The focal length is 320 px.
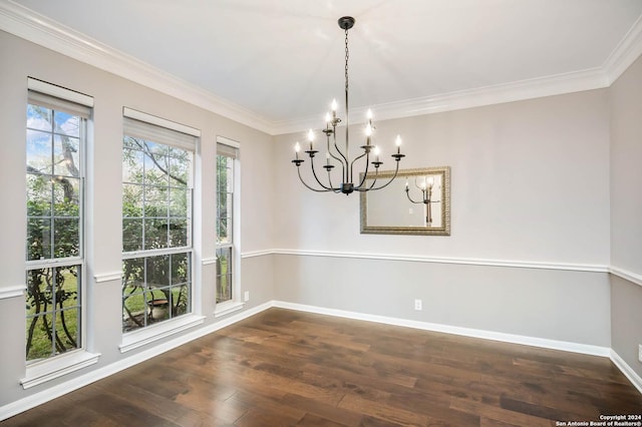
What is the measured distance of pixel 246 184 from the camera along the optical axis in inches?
170

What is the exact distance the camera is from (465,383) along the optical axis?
8.50ft

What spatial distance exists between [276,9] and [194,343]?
3.23 meters

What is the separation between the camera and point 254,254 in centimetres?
445

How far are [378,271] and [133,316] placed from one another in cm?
276

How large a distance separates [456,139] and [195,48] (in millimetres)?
2853

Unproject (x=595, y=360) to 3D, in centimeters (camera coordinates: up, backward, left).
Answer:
(-137, -298, -256)

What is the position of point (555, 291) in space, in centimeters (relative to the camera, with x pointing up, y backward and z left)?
(-79, -324, -237)

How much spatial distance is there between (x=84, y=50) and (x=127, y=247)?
66.3 inches

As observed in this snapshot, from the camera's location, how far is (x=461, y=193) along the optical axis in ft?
12.0

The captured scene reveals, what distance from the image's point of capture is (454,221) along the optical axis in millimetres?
3699

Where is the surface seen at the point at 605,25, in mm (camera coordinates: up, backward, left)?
(1365, -2324, -2064)

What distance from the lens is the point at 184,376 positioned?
2.73 metres

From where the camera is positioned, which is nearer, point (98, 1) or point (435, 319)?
point (98, 1)

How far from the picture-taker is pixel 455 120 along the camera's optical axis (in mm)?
3695

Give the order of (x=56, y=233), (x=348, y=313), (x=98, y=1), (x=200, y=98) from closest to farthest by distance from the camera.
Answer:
(x=98, y=1) → (x=56, y=233) → (x=200, y=98) → (x=348, y=313)

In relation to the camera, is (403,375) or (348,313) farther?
(348,313)

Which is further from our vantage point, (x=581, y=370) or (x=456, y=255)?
(x=456, y=255)

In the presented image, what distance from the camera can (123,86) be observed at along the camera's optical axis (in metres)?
2.88

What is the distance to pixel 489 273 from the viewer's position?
352cm

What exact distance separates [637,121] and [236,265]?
4224 mm

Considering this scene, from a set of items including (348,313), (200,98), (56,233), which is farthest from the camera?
(348,313)

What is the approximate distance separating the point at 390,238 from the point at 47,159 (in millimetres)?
3458
